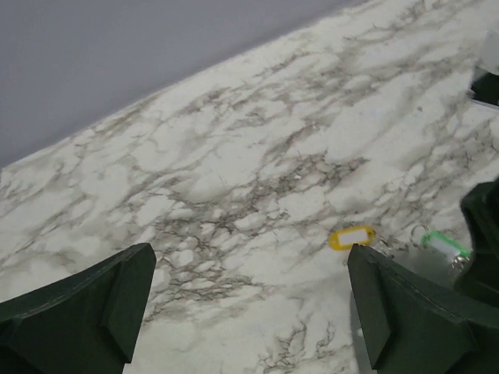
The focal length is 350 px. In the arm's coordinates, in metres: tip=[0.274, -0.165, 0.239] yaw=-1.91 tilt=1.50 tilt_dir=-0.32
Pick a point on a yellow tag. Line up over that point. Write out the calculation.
Yellow tag: at (361, 235)
Where the gripper would land: (314, 362)
Gap right in the image: about 0.063 m
Gap up in the image: about 0.126 m
Image right, in the arm's axes = (cos(yaw), sin(yaw)) = (cos(-1.91), sin(-1.91)) = (-0.333, -0.943)
Image up, in the arm's axes = (-sin(yaw), cos(yaw)) = (0.943, -0.333)
Move = gap right * image right + gap up * image up = 0.063 * (-0.333, -0.943) + 0.126 * (0.943, -0.333) = (0.098, -0.101) m
New position = tip + move = (0.274, -0.165) + (0.098, -0.101) = (0.372, -0.266) m
Length of the move = sqrt(0.098^2 + (-0.101)^2) = 0.141 m
Already lined up (within 0.02 m)? 0.141 >= 0.02, so no
